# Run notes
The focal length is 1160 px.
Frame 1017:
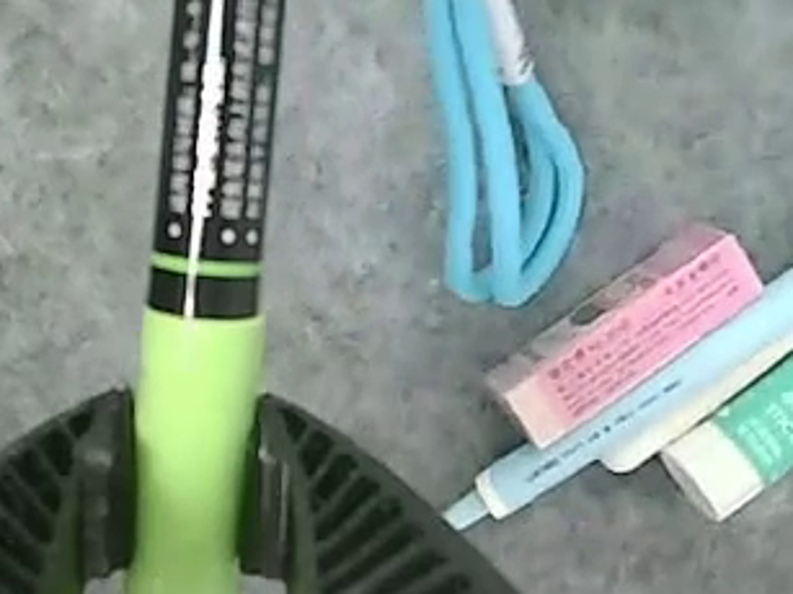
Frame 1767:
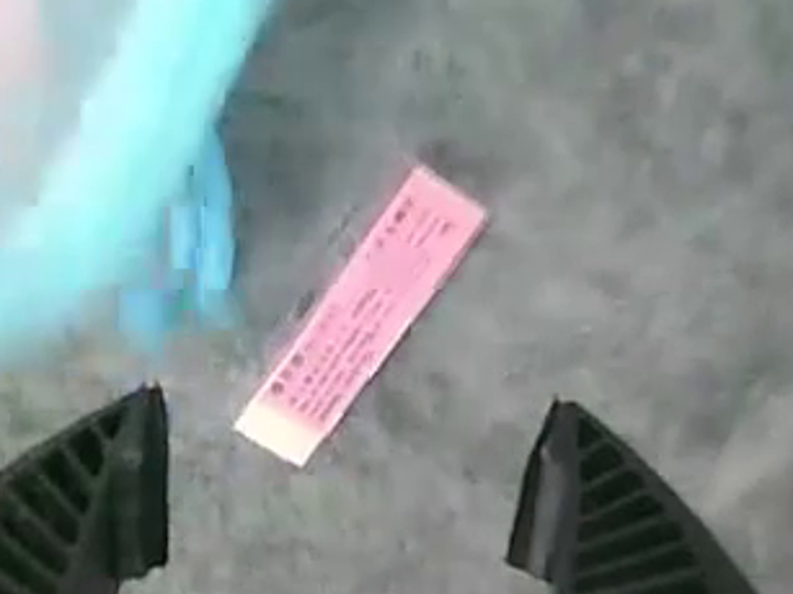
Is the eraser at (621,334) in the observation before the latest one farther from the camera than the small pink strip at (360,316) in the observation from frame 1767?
Yes
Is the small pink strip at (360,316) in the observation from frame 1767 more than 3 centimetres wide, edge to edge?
No
